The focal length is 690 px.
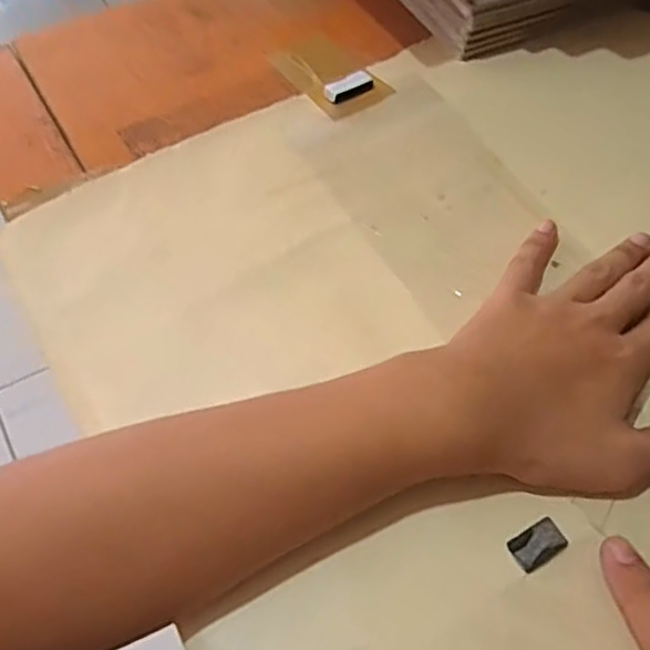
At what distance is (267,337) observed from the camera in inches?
13.50

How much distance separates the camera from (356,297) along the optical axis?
1.155ft

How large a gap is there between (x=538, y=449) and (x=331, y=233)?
0.166 metres

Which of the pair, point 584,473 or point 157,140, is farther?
point 157,140

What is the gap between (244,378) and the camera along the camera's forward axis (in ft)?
1.091

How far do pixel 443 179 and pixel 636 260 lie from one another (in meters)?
0.118

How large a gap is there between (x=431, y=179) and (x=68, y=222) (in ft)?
0.680

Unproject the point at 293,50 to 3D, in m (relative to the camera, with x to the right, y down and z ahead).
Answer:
(-0.022, -0.193, 0.488)

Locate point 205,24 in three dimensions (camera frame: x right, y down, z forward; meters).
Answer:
(-0.085, -0.214, 0.499)

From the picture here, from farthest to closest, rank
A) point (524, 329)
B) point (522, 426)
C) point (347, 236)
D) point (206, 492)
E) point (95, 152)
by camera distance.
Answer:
point (95, 152), point (347, 236), point (524, 329), point (522, 426), point (206, 492)

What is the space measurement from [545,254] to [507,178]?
66 mm

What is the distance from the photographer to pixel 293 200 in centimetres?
39.3

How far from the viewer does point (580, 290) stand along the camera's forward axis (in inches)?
13.07

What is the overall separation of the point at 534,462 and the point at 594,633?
67mm

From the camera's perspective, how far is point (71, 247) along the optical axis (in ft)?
1.239

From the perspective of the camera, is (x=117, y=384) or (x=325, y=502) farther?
(x=117, y=384)

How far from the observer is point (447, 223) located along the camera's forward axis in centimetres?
38.8

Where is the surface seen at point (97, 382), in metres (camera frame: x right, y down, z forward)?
(-0.109, 0.028, 0.338)

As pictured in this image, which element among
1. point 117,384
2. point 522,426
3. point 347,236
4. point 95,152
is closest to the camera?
point 522,426

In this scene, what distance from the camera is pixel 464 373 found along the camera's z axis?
0.277 metres

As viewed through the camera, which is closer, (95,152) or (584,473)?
(584,473)

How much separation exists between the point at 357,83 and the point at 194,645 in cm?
33.9

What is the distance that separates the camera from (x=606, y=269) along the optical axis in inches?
13.64
